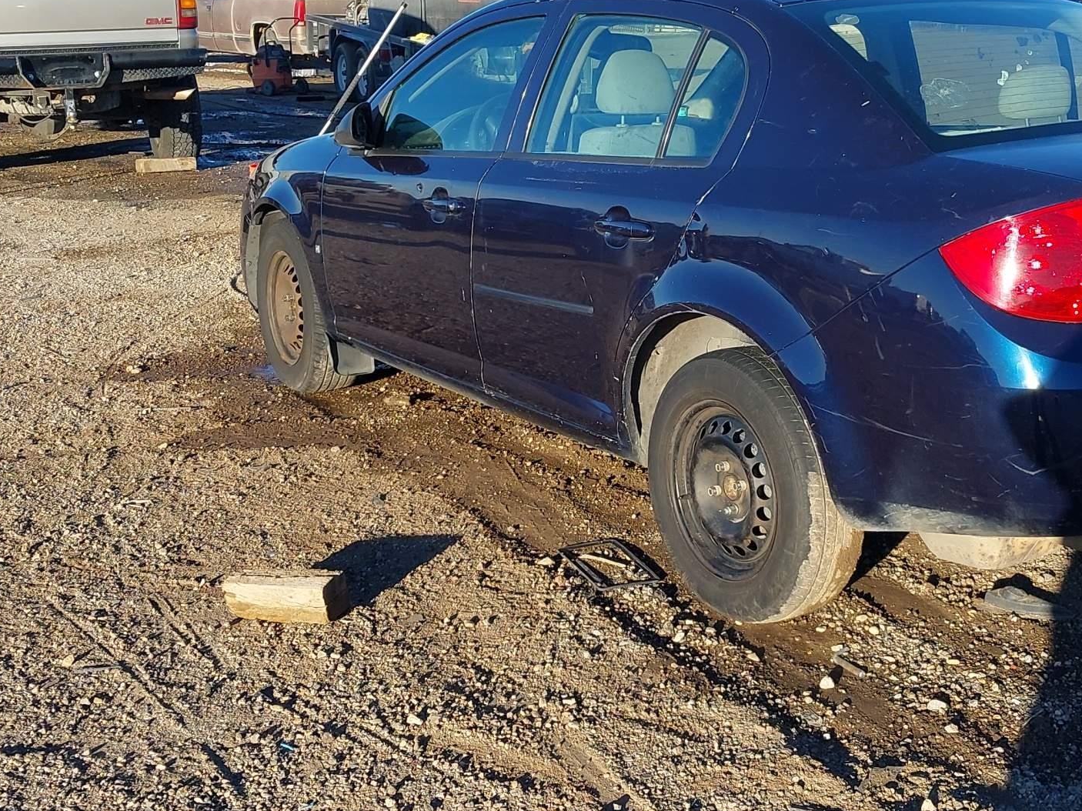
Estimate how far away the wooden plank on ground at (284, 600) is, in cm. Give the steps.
Edge pixels: (223, 596), (347, 596)
Physical span: about 33.9 cm
Span in pixels = 347 - 223 = 124 px
Focal length: about 1510 px
Distance = focal length * physical span / span in pixels = 1510 * 33.9 / 124 = 412.8 cm
